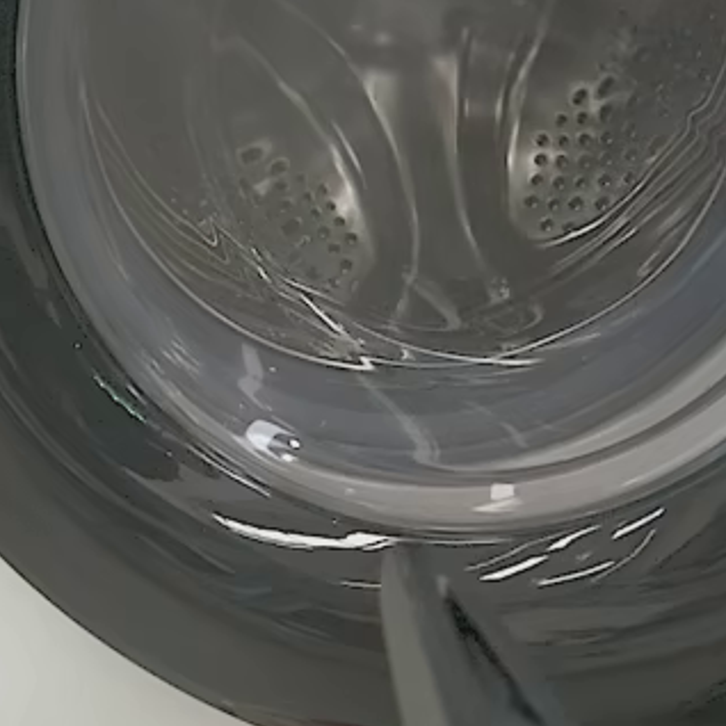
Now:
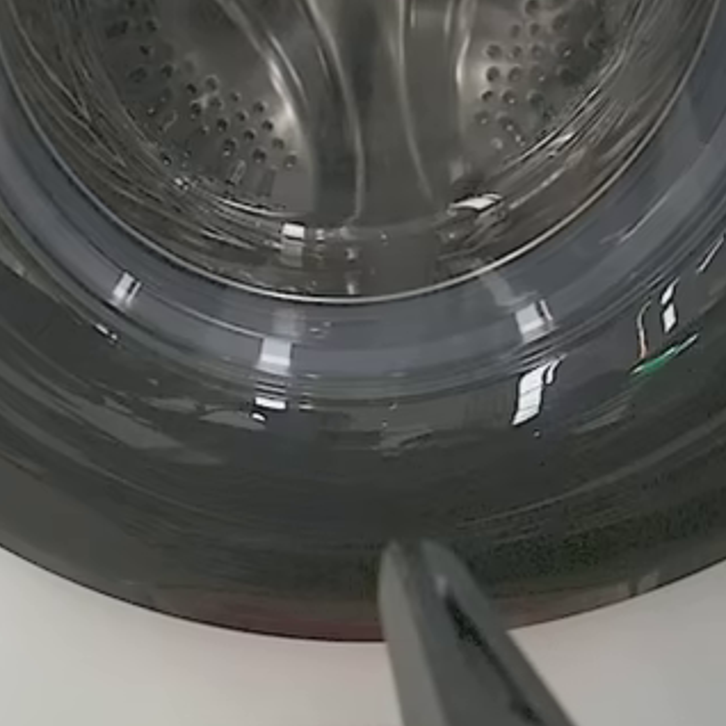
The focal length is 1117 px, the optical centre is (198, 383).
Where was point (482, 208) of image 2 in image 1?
[530, 290]
